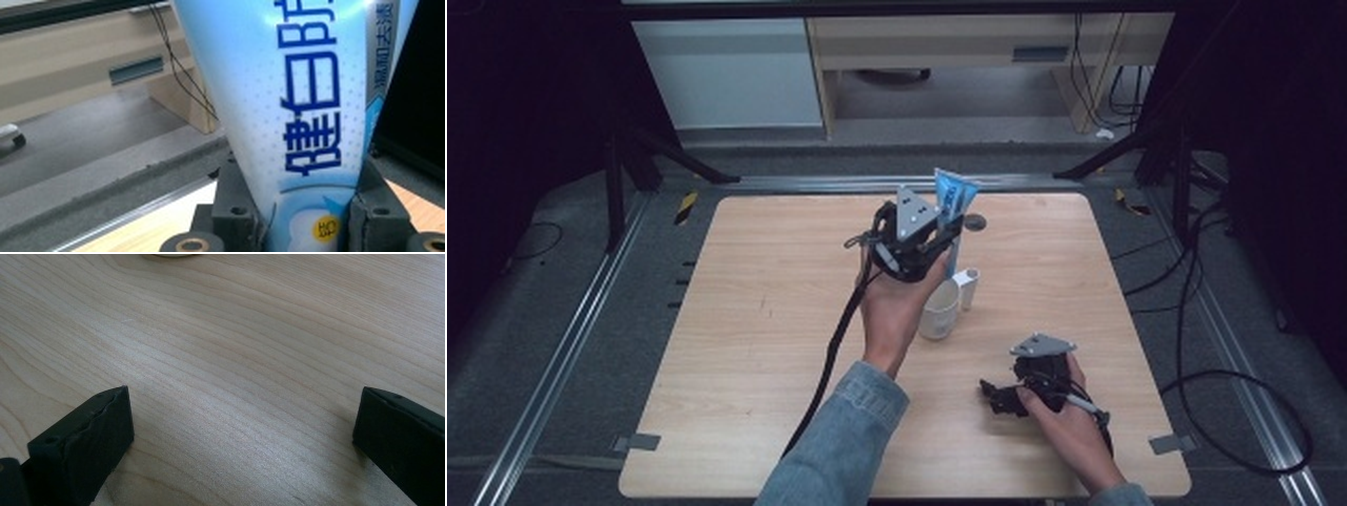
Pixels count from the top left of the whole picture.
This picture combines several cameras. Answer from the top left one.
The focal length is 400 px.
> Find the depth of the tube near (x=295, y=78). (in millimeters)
Roughly 75 mm.
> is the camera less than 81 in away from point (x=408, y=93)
Yes.
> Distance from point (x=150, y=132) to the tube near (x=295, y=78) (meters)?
Roughly 1.848 m.
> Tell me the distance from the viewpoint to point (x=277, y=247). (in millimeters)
Roughly 84 mm.
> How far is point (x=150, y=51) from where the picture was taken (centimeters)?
Roughly 156.3 cm.
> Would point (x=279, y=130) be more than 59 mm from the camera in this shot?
Yes.
